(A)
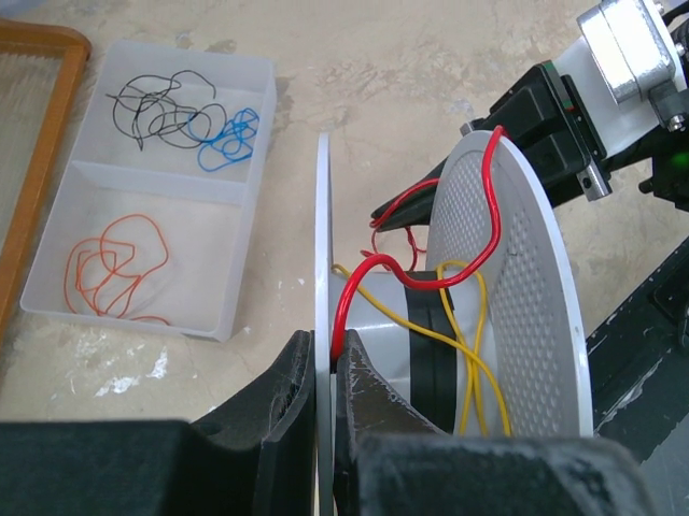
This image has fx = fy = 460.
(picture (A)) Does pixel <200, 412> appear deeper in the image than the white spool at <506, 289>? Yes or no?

Yes.

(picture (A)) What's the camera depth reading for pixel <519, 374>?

About 144 mm.

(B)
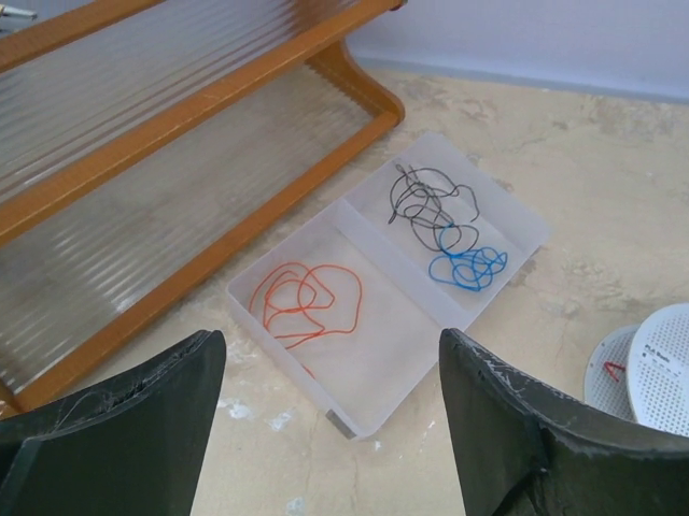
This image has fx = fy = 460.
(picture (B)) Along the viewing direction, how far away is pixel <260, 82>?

371 mm from the camera.

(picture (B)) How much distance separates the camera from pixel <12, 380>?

Pixel <12, 380> sits about 379 mm away.

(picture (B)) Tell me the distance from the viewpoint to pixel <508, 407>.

Pixel <508, 407> sits about 83 mm away.

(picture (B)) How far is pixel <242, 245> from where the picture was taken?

The camera is 448 mm from pixel <242, 245>.

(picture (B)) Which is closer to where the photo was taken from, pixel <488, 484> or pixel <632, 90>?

Pixel <488, 484>, it seems.

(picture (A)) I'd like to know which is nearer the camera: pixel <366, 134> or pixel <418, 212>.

Closer: pixel <418, 212>

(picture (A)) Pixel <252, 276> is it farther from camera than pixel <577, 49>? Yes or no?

Yes.

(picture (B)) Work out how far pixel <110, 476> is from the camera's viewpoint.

Pixel <110, 476> sits about 80 mm away.

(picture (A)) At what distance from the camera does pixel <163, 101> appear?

Roughly 515 mm from the viewpoint.

